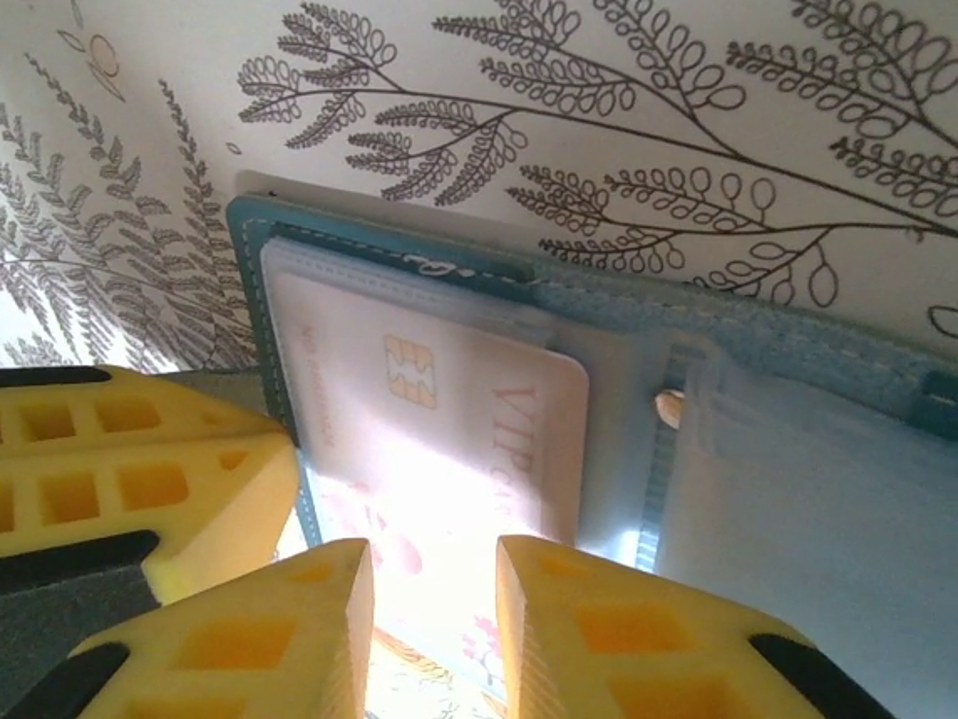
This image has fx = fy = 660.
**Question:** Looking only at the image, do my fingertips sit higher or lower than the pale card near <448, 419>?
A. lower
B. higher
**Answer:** A.

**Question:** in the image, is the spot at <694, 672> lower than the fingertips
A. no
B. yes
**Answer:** B.

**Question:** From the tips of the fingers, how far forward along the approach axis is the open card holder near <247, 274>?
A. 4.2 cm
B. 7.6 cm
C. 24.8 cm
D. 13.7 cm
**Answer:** A.

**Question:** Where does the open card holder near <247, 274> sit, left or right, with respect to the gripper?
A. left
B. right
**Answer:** A.

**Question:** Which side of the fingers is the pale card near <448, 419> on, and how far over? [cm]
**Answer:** Right by 0.2 cm

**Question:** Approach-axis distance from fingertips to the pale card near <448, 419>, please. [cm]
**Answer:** 1.5 cm

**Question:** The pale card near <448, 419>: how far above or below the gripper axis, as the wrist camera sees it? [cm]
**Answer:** Up by 1.5 cm

